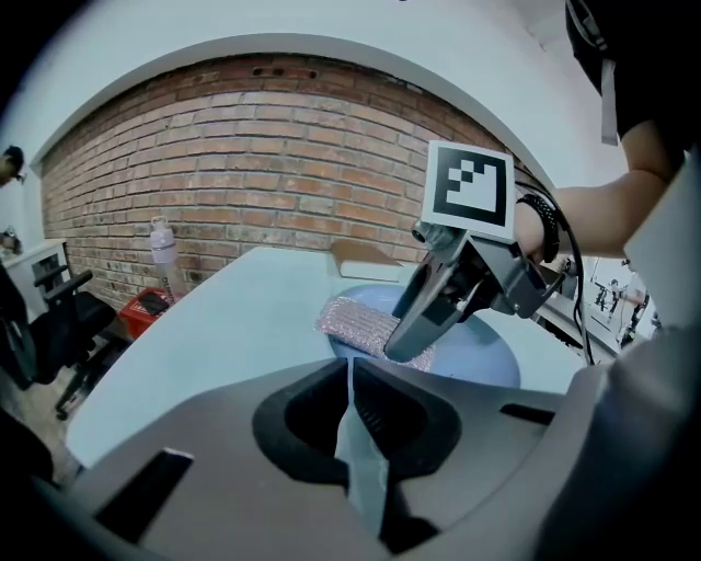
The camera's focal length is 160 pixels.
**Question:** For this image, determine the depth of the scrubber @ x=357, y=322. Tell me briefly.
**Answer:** 161 millimeters from the camera.

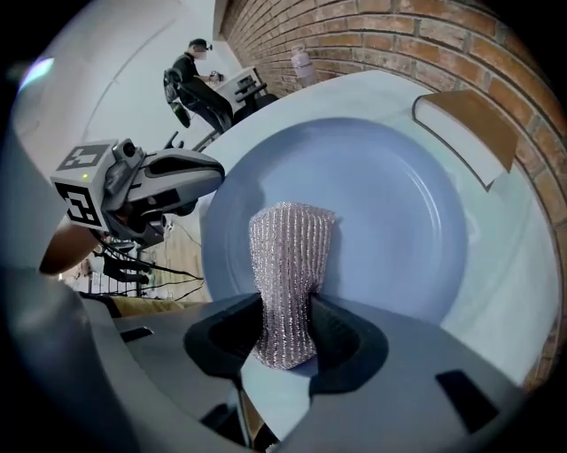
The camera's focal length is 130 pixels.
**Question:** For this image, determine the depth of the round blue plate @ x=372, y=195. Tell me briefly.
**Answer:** 118 millimeters from the camera.

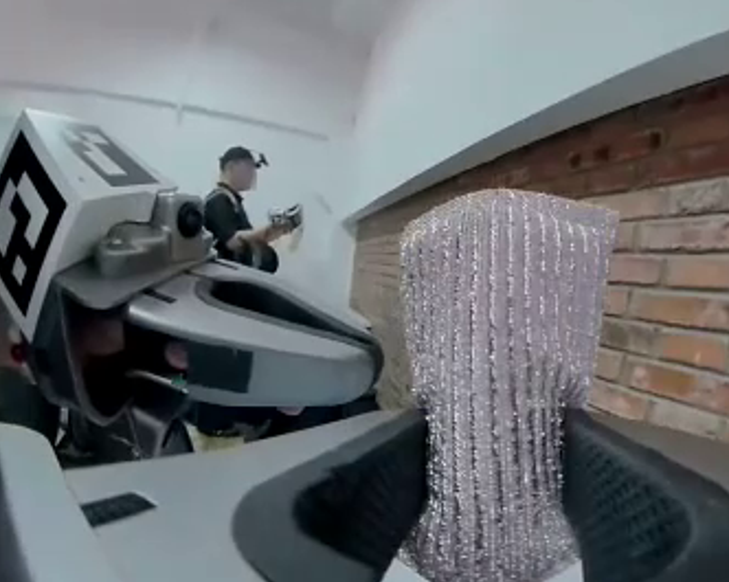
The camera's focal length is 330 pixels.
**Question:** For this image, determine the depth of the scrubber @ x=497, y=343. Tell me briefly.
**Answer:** 91 millimeters from the camera.

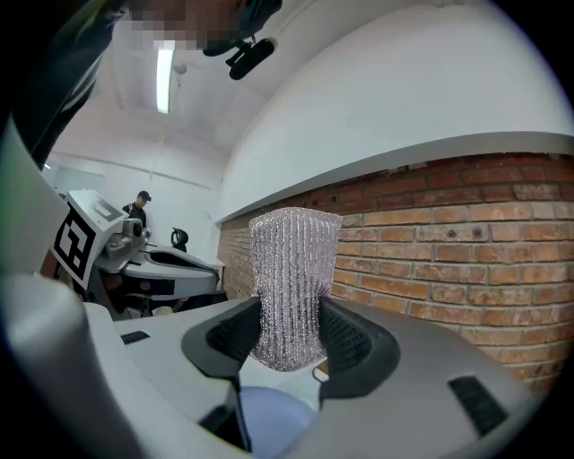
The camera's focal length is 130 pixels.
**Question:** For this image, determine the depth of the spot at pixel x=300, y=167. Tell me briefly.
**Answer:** 657 millimeters from the camera.

